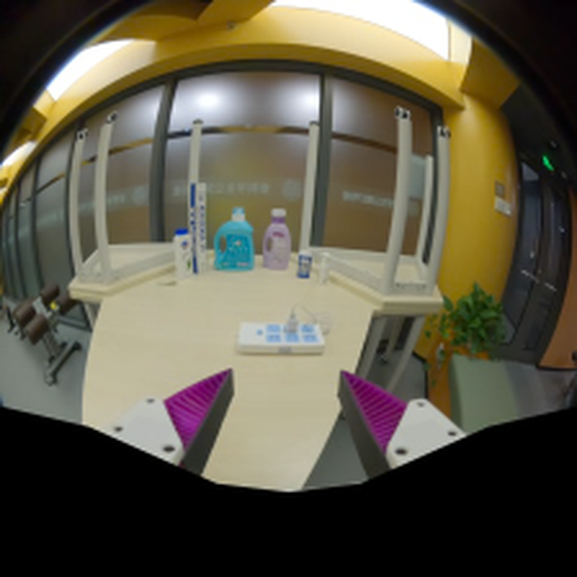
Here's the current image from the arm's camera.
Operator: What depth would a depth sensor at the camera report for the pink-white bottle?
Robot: 0.994 metres
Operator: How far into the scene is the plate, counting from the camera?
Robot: I can't tell, because I don't see any plate.
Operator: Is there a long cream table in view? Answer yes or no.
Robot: Yes
